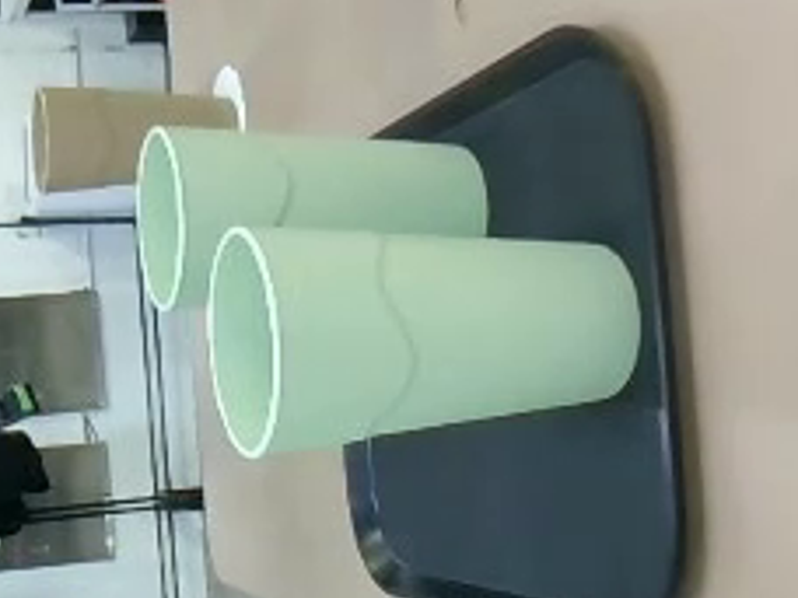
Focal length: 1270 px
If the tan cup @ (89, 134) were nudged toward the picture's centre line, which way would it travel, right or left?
right

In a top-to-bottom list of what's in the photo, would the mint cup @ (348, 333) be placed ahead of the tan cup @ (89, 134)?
no

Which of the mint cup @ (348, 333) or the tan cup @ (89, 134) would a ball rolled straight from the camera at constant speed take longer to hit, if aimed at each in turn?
the tan cup

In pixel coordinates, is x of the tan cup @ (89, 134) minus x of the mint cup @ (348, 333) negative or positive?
negative

